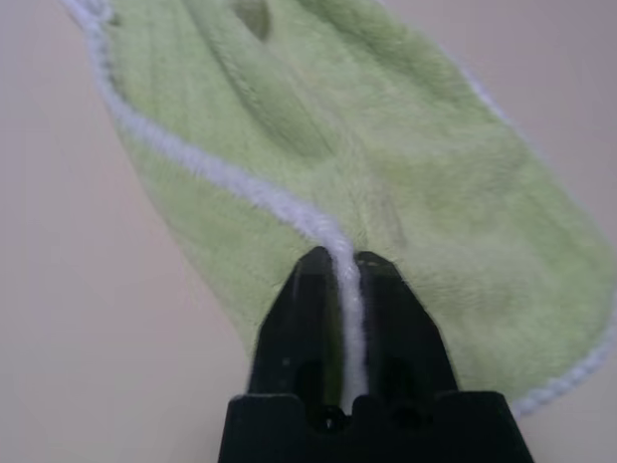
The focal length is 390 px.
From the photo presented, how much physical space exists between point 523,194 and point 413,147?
0.056 metres

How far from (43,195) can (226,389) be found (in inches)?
4.27

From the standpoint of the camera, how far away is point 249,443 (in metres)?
0.060

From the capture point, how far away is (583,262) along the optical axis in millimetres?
172

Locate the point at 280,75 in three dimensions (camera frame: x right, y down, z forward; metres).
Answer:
(-0.012, -0.066, 0.167)

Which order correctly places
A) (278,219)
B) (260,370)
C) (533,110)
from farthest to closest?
1. (533,110)
2. (278,219)
3. (260,370)

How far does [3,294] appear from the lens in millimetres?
142

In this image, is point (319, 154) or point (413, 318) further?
point (319, 154)

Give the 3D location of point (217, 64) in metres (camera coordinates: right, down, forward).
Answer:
(-0.039, -0.071, 0.166)

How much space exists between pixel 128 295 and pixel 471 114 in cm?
16.9

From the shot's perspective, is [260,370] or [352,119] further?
[352,119]

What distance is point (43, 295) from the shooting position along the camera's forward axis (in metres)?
0.144

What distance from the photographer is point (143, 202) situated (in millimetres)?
158

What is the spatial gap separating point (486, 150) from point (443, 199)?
3.4cm

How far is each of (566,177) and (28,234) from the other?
0.836ft

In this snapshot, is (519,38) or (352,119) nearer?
(352,119)

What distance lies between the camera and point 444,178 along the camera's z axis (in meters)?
0.167

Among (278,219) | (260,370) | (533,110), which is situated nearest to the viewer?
(260,370)

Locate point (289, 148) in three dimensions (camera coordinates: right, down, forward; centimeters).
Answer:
(-0.8, -3.3, 15.9)

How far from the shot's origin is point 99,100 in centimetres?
17.4

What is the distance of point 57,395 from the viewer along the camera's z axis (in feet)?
0.434

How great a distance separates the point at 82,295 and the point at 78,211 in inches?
1.40

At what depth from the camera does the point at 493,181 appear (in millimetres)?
174
